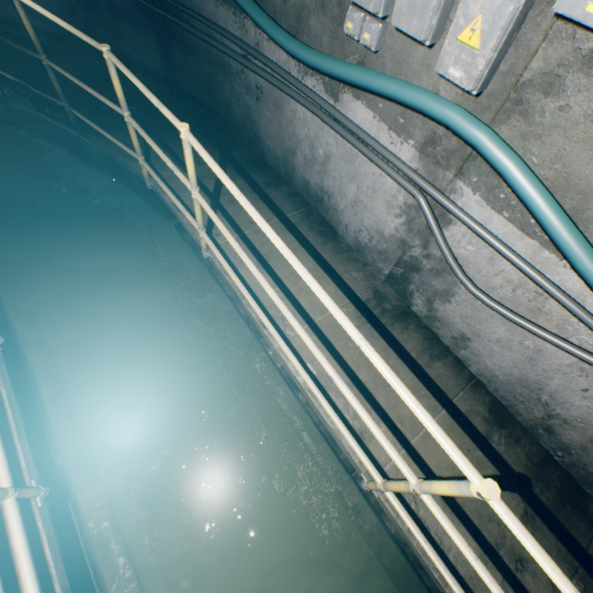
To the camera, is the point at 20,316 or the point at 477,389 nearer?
the point at 477,389

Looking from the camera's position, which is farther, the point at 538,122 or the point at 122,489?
the point at 122,489

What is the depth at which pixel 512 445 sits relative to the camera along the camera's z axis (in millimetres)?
2438

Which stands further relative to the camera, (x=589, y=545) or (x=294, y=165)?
(x=294, y=165)

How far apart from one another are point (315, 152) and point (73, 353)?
3399mm

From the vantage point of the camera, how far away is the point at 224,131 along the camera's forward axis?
412 centimetres

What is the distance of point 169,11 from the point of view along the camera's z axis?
3449 mm

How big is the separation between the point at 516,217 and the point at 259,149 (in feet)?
10.1

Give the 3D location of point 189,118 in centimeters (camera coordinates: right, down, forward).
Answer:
(-151, -251, 418)

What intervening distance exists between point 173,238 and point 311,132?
2.32 metres

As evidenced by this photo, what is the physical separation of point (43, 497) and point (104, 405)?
47.6 inches

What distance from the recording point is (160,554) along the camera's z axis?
8.23ft

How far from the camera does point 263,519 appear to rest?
2.74 metres

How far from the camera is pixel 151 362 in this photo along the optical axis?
332 cm

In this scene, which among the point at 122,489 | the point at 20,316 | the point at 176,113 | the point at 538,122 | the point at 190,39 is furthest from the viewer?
the point at 176,113

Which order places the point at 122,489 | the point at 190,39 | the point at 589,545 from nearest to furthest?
the point at 589,545 < the point at 122,489 < the point at 190,39

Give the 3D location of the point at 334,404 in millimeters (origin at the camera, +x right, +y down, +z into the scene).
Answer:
(311, 873, 2398)

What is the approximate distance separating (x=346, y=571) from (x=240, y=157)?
4.58 metres

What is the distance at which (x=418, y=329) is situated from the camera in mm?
2893

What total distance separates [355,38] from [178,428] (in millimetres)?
3666

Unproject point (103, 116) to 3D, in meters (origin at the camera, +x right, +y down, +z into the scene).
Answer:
(-2.55, -2.38, 3.91)

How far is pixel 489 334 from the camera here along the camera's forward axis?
2402 mm

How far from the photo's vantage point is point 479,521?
83.4 inches
